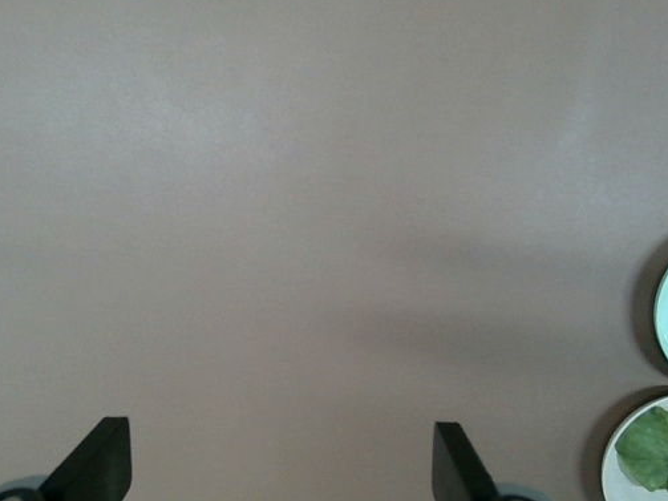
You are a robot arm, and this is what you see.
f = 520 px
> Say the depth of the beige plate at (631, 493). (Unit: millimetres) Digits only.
627
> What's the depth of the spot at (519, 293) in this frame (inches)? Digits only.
23.7
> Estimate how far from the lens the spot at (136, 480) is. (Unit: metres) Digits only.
0.618
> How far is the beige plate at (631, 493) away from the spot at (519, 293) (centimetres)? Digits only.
28.4
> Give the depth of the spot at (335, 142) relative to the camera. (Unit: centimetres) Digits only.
57.4
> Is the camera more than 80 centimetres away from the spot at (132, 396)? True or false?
false
